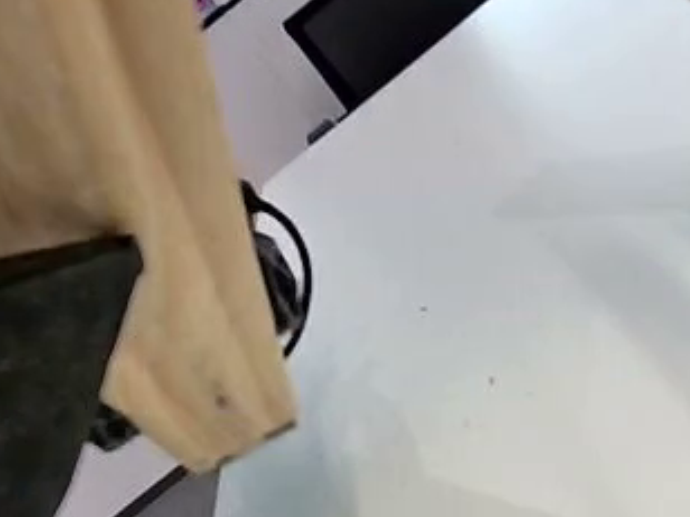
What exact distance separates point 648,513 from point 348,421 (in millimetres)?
145

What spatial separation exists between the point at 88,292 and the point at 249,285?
0.05 meters

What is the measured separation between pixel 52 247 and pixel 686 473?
156mm

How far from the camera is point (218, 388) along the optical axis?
151 millimetres

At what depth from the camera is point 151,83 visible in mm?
85

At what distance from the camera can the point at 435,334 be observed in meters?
0.30

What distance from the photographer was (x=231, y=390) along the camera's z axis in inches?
6.10

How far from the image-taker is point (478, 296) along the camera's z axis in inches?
11.73

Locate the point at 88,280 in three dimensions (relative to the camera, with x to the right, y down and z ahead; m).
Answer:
(-0.032, 0.003, 0.088)

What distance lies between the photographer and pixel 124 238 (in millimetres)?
99

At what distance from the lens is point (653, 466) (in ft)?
0.58

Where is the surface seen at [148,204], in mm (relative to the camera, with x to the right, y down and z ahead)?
(-28, -8, 100)

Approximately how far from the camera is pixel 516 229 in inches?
12.55

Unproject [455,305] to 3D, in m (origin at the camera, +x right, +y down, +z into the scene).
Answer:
(0.050, 0.021, 0.304)

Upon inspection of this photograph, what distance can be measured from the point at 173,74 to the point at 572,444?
0.17 metres

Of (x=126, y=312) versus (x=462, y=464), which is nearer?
(x=126, y=312)

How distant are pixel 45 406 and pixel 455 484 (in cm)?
16.9

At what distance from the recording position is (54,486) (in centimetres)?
8.1

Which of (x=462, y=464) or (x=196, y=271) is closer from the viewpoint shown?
(x=196, y=271)
